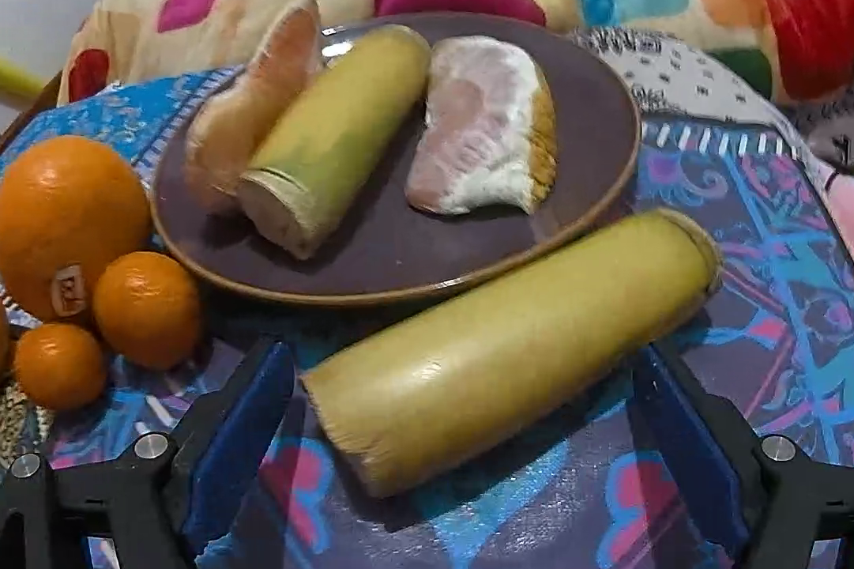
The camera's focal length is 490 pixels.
how wide would u say the yellow-green stalk seen at (513, 338) is
In mm, please. Just the number. 33
Locate a brown plate and estimate the distance from the camera (mm). (600, 141), 167 millimeters
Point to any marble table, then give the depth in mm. can't see any marble table
